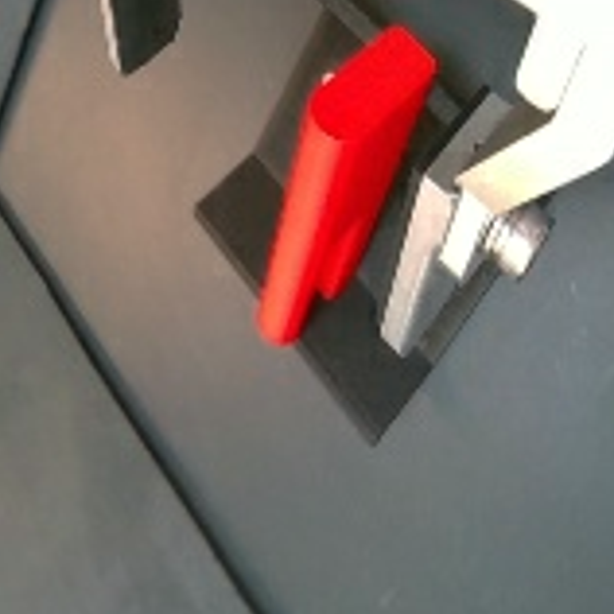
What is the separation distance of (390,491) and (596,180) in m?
0.140

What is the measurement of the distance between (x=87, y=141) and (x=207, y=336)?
0.122m

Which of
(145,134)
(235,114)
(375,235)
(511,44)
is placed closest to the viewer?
(511,44)

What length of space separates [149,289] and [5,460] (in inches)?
4.55

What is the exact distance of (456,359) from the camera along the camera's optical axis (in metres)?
0.286

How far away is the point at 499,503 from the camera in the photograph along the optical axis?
28.6 centimetres

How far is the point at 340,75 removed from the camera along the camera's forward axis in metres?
0.197

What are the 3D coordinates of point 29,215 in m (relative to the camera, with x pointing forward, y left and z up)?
(0.393, 0.190, 0.047)

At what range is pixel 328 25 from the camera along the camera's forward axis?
11.23 inches

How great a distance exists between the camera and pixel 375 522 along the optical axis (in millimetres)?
312

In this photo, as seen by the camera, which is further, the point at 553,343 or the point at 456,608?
the point at 456,608

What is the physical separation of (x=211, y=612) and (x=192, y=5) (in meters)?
0.251

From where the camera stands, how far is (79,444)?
355 millimetres

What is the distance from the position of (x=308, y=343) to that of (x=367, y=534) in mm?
88

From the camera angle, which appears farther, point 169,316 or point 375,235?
point 169,316

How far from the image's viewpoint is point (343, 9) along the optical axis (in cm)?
22.8

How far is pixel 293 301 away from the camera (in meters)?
0.246

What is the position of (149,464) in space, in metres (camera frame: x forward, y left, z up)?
(0.356, 0.094, -0.070)

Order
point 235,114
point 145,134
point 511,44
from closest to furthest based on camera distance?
1. point 511,44
2. point 235,114
3. point 145,134

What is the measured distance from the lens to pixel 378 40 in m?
0.207

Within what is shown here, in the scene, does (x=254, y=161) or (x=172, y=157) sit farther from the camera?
(x=172, y=157)

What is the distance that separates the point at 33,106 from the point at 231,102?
6.10 inches

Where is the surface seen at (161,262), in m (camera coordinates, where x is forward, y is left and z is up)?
(0.350, 0.086, 0.020)
